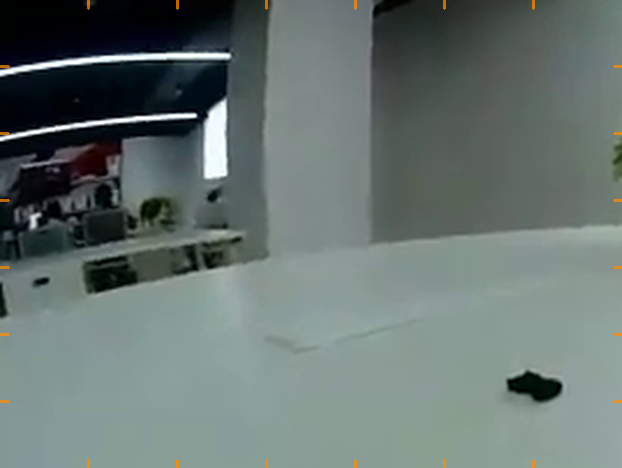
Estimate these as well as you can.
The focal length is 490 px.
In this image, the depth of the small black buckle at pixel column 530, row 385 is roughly 24.2 centimetres.
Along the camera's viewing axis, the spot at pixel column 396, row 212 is 354.9 centimetres out.
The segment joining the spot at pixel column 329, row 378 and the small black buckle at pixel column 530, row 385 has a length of 12.6 centimetres.
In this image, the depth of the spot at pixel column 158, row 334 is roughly 46.6 centimetres.
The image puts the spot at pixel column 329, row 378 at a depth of 30.3 centimetres.
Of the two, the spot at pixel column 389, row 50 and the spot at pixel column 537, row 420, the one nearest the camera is the spot at pixel column 537, row 420.
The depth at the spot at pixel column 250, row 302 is 56.8 centimetres.
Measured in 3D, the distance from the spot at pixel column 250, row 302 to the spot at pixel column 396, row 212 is 306.9 centimetres.
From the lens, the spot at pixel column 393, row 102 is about 351.5 centimetres away.
